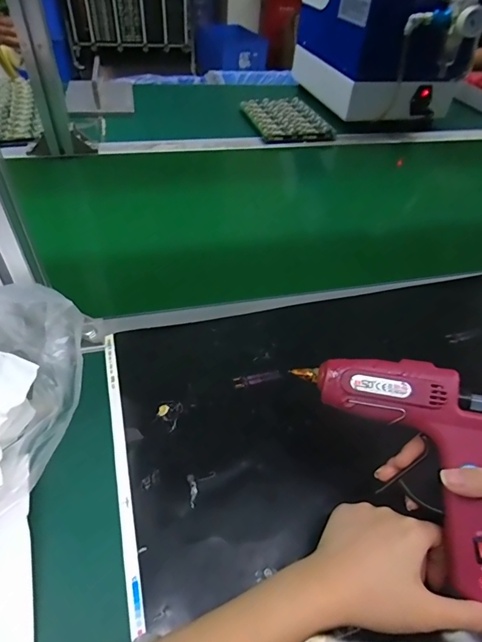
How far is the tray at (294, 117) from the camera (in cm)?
83.1
